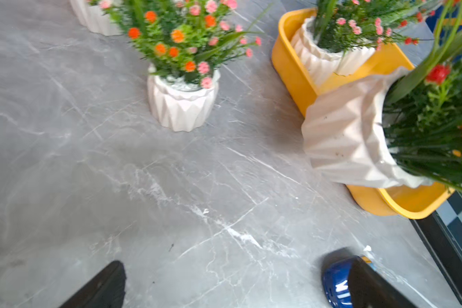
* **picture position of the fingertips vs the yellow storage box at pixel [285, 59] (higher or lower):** Lower.
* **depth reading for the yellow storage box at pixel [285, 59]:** 37.6 cm.
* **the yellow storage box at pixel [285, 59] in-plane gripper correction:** 7.8 cm to the right, 3.3 cm up.
